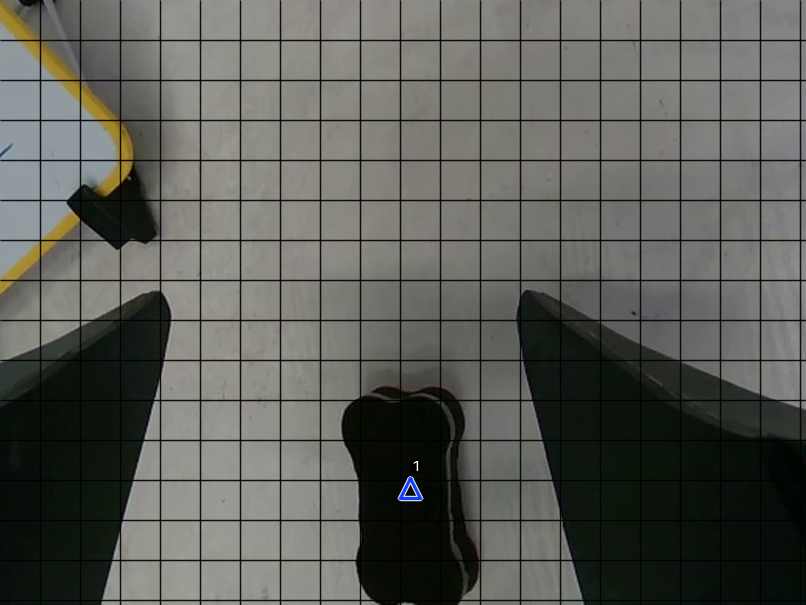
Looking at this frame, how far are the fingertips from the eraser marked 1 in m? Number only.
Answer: 0.088
